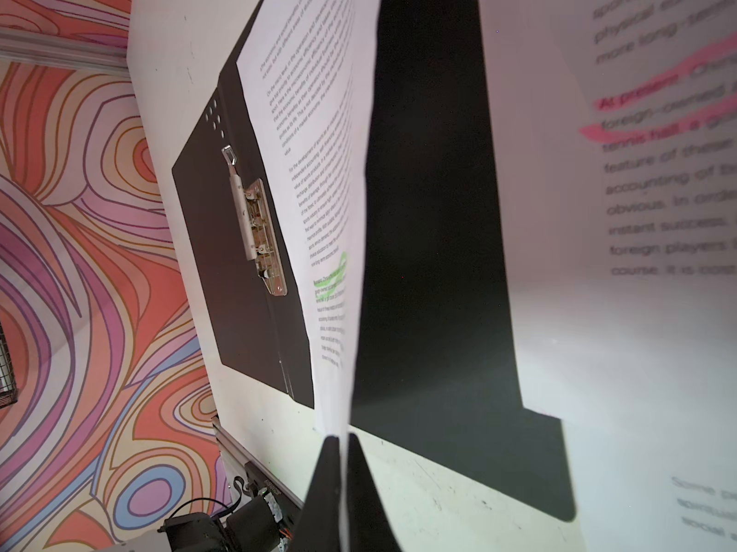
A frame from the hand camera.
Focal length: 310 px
[request] How far away does the folder at pixel (218, 239) sit from the point where this was shot in m? Format: JSON
[reply] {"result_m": 0.382}
[request] So how far is the clip at pixel (256, 229) from the folder at pixel (218, 239) in m? Format: JSON
[reply] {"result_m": 0.135}
[request] how far away is the surface at (651, 251) from the camera in this shot
Give it in m. Format: JSON
[reply] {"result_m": 0.107}
[request] How much distance separates the camera from the clip at pixel (256, 229) in m? Format: JSON
[reply] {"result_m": 0.280}
[request] Is the surface at (462, 125) less than 0.31 m out from the lens? Format: JSON
[reply] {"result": true}
[request] depth from camera for the surface at (303, 354)
Give it in m. Format: JSON
[reply] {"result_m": 0.281}
[request] Please determine how far apart the surface at (149, 462) and the surface at (27, 199) are. Give it in m. Format: JSON
[reply] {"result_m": 0.507}
[request] Say the depth of the surface at (481, 89). Give it in m. Format: JSON
[reply] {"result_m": 0.130}
